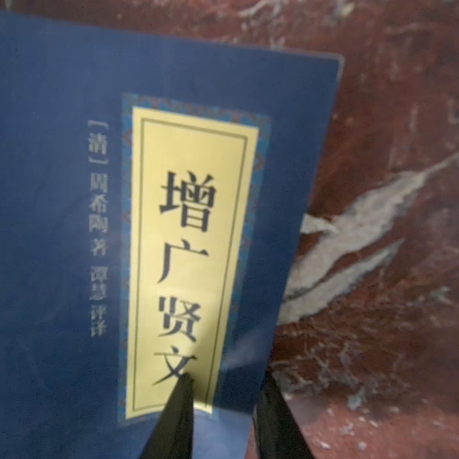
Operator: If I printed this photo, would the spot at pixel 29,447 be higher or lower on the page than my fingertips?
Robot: Lower.
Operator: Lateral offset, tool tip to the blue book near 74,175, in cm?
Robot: Left 3.7 cm.
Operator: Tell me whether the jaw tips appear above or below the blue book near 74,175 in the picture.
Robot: Below.
